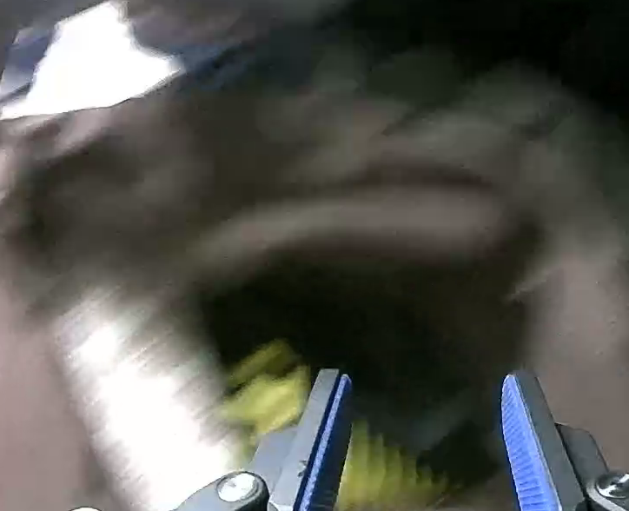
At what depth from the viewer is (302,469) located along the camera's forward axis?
0.291ft

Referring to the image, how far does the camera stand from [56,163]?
11.35 inches

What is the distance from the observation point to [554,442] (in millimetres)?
86

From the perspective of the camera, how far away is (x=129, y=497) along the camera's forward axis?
20.9cm

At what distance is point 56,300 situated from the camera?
0.255 m

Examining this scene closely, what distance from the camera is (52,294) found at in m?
0.256

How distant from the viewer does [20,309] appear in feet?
0.831

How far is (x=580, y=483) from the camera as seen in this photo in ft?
0.248

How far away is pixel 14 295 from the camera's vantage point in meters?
0.257
